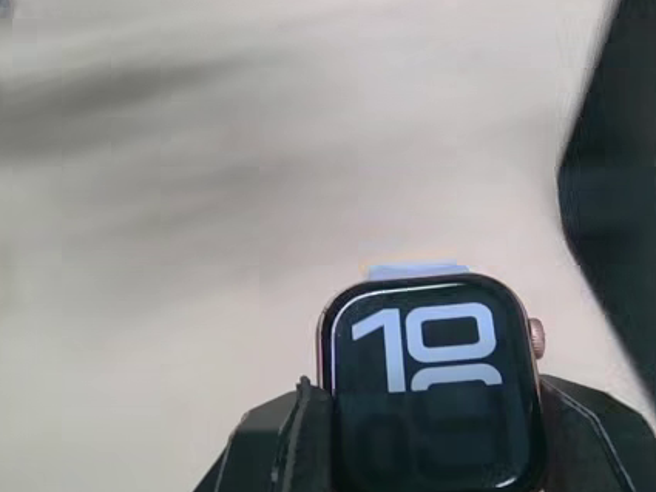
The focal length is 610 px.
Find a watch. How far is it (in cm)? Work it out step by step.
Position in the image: (431, 398)
Opposite edges: (331, 403), (537, 383)
Size in pixels = sqrt((537 - 331)**2 + (403 - 383)**2) = 207 px
Real size ~ 3.2 cm
Distance = focal length * real size / size in pixels = 610 * 3.2 / 207 = 9.4 cm
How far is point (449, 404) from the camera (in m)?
0.092
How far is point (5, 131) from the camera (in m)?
0.289
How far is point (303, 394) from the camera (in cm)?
9.8
